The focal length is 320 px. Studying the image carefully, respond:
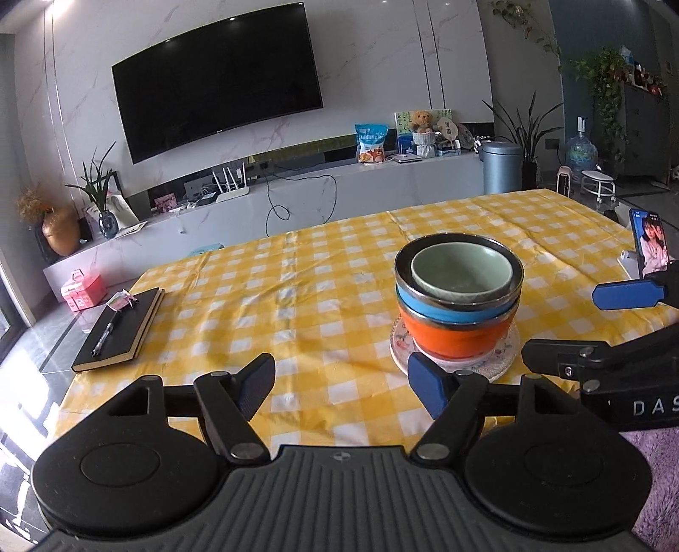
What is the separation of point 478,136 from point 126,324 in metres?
2.15

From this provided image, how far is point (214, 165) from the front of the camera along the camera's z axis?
5.758ft

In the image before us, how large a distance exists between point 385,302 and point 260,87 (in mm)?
1613

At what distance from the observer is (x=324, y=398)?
31.6cm

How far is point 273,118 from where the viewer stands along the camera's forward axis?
1.67m

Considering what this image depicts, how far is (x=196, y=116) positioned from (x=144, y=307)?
148.7 centimetres

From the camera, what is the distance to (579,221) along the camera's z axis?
56.7 cm

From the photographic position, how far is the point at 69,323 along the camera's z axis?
144.7cm

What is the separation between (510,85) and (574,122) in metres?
0.74

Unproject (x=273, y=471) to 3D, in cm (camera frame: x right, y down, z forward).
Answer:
(-1.3, 3.7, 5.4)

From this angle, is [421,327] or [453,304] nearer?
[453,304]

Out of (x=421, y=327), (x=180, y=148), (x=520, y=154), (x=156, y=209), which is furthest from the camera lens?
(x=156, y=209)

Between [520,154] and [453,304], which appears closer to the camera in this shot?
[453,304]

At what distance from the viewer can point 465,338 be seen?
0.849 feet

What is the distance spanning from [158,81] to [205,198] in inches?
31.91

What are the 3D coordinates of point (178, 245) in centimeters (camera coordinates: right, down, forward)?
(-95.8, -22.8, 169.9)

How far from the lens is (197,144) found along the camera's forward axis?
1662mm

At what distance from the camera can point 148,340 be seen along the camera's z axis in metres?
0.45

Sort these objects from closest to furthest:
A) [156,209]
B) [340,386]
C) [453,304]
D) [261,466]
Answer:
1. [261,466]
2. [453,304]
3. [340,386]
4. [156,209]

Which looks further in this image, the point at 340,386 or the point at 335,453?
the point at 340,386

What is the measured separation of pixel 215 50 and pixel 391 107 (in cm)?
111.9

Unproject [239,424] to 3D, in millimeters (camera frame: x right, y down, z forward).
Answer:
(-25, 35, 71)

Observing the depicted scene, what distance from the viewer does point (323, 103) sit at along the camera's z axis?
166.2cm
